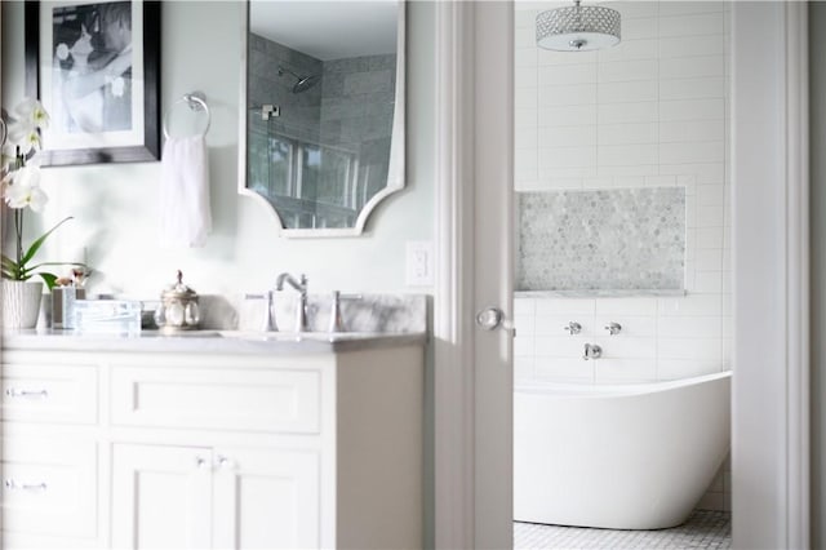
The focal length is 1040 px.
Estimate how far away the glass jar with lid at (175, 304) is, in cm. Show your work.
Opposite edges: (179, 269), (178, 331)
Physical span ≈ 16.8 cm
Span in pixels = √((179 − 178)² + (331 − 269)²) = 62 px
Depth = focal length × physical span / span in pixels = 1040 × 16.8 / 62 = 281.8 cm
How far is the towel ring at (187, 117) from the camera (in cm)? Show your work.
Opposite edges: (162, 121), (211, 121)
Physical span ≈ 13.7 cm
Span in pixels = 211 − 162 = 49 px
Depth = focal length × physical span / span in pixels = 1040 × 13.7 / 49 = 290.8 cm
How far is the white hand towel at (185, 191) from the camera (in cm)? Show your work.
Opposite edges: (182, 137), (187, 247)
Physical span ≈ 30.2 cm
Span in pixels = √((187 − 182)² + (247 − 137)²) = 110 px
Depth = focal length × physical span / span in pixels = 1040 × 30.2 / 110 = 285.5 cm
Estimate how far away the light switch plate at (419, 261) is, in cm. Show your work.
Opposite edges: (419, 240), (419, 287)
Physical span ≈ 12.2 cm
Span in pixels = 287 − 240 = 47 px
Depth = focal length × physical span / span in pixels = 1040 × 12.2 / 47 = 270.0 cm
